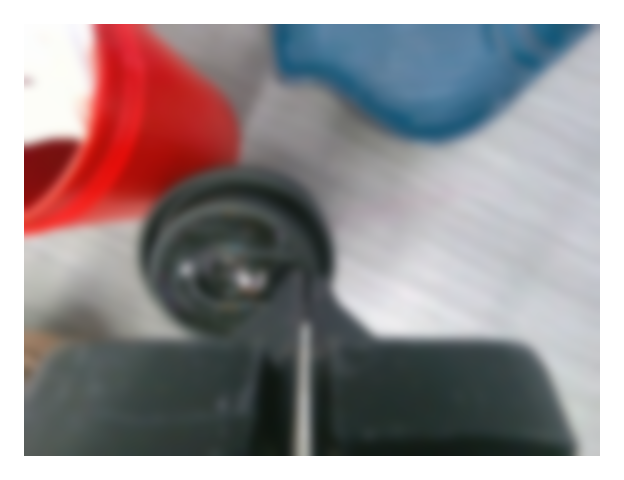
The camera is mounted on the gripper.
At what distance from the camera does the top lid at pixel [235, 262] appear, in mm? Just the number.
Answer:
150
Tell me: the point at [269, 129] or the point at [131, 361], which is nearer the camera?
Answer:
point at [131, 361]
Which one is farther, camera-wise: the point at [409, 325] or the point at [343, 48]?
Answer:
point at [409, 325]
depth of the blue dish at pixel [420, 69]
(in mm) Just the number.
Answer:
229
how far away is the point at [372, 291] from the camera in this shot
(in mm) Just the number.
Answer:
264
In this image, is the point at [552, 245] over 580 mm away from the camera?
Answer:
Nope
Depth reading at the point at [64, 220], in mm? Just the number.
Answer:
125
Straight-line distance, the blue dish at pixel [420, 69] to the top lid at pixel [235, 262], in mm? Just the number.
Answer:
178
